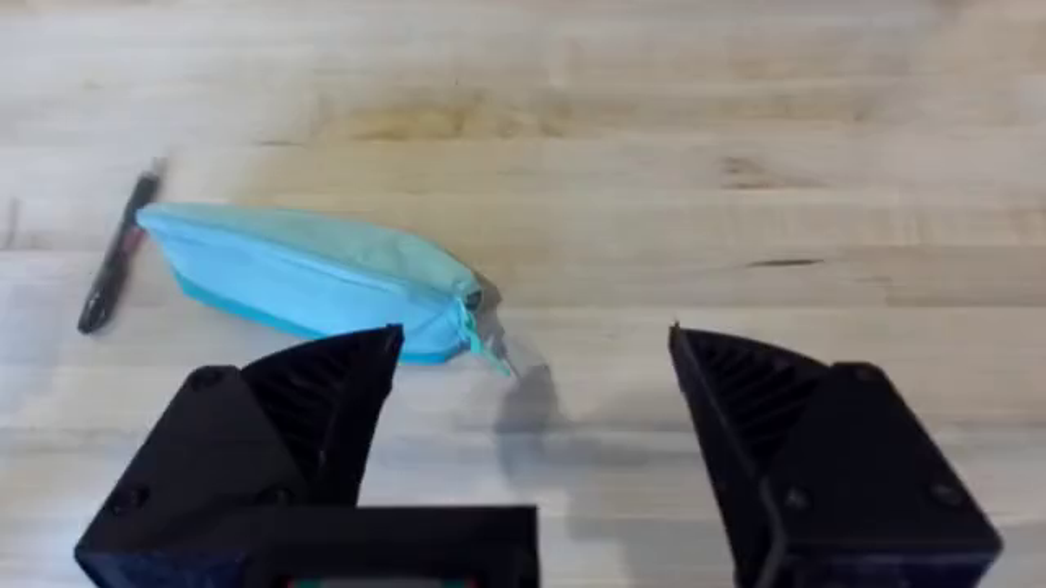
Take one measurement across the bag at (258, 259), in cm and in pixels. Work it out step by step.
Physical span: about 21.8 cm
Edge pixels: (142, 228), (473, 316)
Span in pixels = sqrt((473 - 142)^2 + (316 - 228)^2) = 342 px
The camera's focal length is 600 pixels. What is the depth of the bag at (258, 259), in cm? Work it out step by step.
Distance = focal length * physical span / span in pixels = 600 * 21.8 / 342 = 38.2 cm
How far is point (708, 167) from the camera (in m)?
0.456
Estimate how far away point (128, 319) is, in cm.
45.7
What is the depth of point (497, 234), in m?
0.454
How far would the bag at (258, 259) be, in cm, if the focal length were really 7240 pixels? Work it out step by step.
Distance = focal length * physical span / span in pixels = 7240 * 21.8 / 342 = 461.5 cm
